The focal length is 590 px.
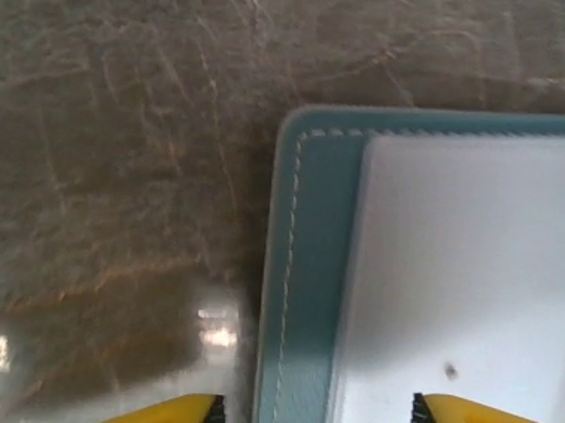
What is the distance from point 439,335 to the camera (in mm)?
108

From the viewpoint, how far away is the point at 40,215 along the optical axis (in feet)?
0.290

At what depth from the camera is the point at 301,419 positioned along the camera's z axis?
10.7 cm

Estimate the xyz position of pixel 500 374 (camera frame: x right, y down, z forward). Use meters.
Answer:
(0.044, 0.033, 0.115)

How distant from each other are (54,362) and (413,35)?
3.12 inches

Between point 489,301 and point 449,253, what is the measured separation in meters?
0.014

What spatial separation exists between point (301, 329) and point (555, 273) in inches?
2.02

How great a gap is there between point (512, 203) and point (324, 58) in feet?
0.144

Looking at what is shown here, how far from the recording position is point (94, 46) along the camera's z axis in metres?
0.082

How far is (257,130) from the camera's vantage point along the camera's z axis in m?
0.093

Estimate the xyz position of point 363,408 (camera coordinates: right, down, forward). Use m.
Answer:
(0.015, 0.037, 0.109)

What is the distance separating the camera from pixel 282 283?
10.0 cm

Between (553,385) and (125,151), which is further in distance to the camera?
(553,385)

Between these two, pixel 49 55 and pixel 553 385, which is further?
pixel 553 385

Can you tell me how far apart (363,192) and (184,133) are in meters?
0.031

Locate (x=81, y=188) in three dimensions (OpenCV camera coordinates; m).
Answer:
(-0.030, -0.003, 0.089)

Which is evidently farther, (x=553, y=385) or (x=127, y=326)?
(x=553, y=385)

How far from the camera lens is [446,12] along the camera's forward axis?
94 millimetres

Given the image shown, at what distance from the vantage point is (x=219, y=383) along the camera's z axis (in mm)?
107

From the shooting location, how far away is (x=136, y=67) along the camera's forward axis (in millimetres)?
85
